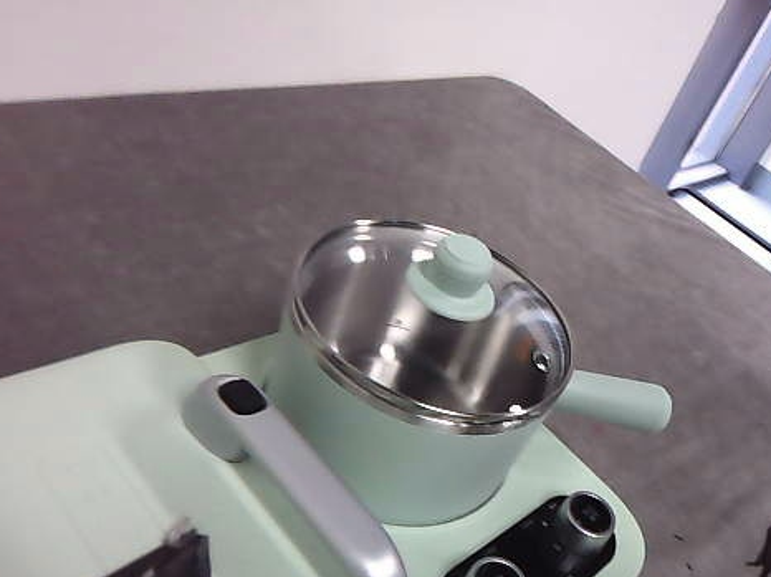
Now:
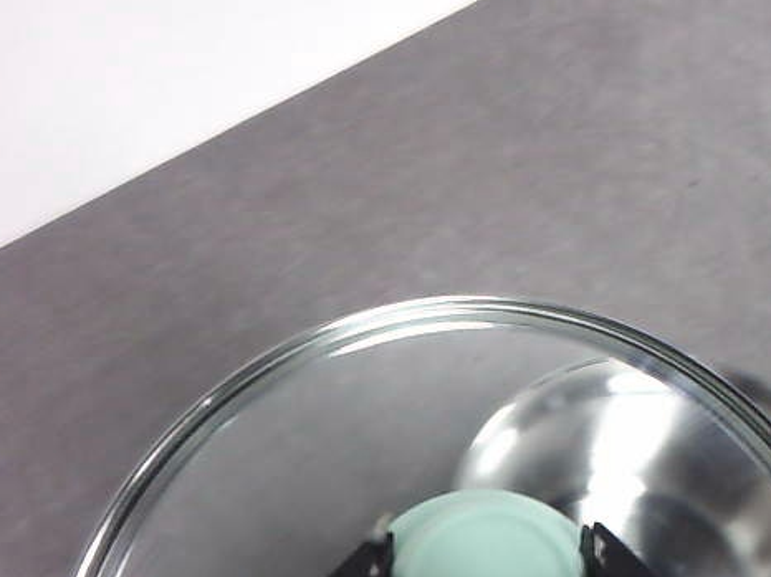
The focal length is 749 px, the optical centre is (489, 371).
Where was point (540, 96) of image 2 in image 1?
[373, 153]
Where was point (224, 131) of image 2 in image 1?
[109, 95]
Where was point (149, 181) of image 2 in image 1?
[34, 107]
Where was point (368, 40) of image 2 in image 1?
[246, 76]
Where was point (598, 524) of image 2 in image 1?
moved
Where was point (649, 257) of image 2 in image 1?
hidden
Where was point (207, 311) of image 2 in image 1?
[70, 202]
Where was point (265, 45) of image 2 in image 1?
[166, 43]
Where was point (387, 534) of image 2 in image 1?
moved
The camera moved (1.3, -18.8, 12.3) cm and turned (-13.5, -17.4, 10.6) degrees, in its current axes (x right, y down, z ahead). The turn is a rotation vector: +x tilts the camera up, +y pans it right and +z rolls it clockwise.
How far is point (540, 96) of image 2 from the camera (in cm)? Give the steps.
In image 1: (373, 153)
Lens distortion: small
Corrected for the turn = (373, 153) rotated by (13.5, 17.4, -10.6) degrees = (542, -47)
Shift in y = -47 - 96 = -143 px
Pixels from centre = -47 - 371 = -418 px
Depth = (focal length * move down - pixels from centre * move ahead) / shift = (749 * (-18.8) - (-418) * 12.3) / (-143) = (-14081.2 - (-5141.4)) / (-143) = -8939.8 / (-143) = 62.5 cm
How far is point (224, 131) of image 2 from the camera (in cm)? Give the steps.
In image 1: (109, 95)
Lens distortion: small
Corrected for the turn = (109, 95) rotated by (13.5, 17.4, -10.6) degrees = (281, -25)
Shift in y = -25 - 131 = -156 px
Pixels from centre = -25 - 371 = -396 px
Depth = (focal length * move down - pixels from centre * move ahead) / shift = (749 * (-18.8) - (-396) * 12.3) / (-156) = (-14081.2 - (-4870.8)) / (-156) = -9210.4 / (-156) = 59.0 cm
